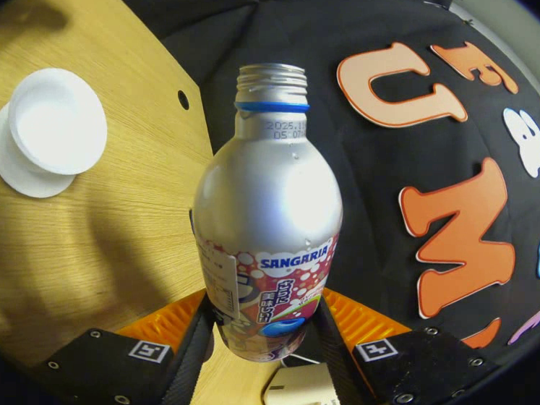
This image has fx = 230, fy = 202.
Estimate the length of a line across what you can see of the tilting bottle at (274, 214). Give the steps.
True span: about 5.8 cm
Edge pixels: (196, 191), (339, 233)
Apparent span = sqrt((339 - 196)^2 + (233 - 191)^2) = 149 px
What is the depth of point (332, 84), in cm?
49.8
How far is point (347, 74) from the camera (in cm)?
49.1
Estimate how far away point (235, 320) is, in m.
0.10
